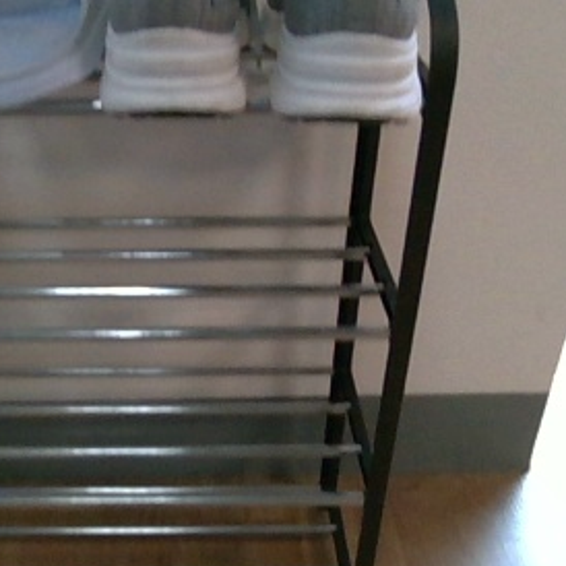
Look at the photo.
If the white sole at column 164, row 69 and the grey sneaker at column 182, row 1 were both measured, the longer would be the grey sneaker.
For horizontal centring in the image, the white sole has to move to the right.
